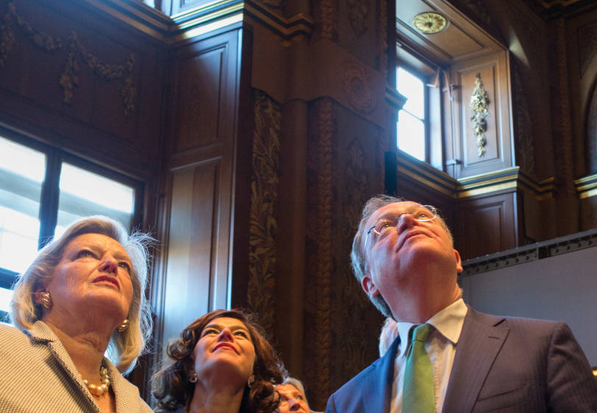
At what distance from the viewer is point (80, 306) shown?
5.27 ft

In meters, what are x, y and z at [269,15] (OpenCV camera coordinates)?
(-0.24, -1.54, 7.65)

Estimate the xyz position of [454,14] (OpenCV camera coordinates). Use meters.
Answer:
(1.71, -2.09, 10.38)

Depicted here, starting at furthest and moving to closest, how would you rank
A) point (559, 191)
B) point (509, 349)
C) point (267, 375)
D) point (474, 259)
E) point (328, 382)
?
point (559, 191) > point (474, 259) > point (328, 382) > point (267, 375) > point (509, 349)

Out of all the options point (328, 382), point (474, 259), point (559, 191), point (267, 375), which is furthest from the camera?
point (559, 191)

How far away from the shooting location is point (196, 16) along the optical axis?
7.66 meters

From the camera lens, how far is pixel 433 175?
10.2m

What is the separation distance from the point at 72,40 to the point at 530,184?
18.7ft

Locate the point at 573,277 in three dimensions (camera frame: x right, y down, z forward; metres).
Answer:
(2.48, 0.65, 8.30)

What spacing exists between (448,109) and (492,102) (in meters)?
0.52

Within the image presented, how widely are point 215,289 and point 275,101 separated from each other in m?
1.75

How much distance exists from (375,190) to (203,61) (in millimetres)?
1873

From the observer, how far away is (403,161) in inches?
377

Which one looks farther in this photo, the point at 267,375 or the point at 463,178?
the point at 463,178

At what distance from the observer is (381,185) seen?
8.14 meters

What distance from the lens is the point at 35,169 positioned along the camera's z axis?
256 inches

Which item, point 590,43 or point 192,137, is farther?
point 590,43

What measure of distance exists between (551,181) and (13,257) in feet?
21.9

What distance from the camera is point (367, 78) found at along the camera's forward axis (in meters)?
8.27

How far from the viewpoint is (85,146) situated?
22.3ft

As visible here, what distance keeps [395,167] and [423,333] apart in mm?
6749

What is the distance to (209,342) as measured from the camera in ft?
7.53
